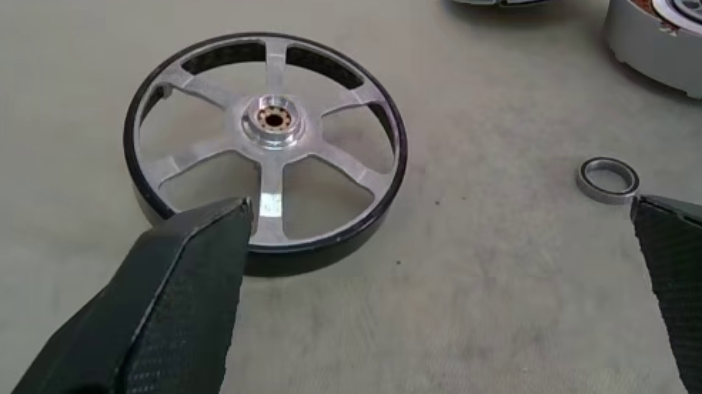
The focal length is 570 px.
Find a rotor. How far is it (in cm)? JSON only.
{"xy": [270, 137], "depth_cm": 15.0}
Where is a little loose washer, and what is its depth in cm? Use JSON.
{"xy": [609, 179], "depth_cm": 18.6}
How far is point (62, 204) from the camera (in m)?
0.163
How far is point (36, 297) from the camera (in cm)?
14.1
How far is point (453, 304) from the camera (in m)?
0.147
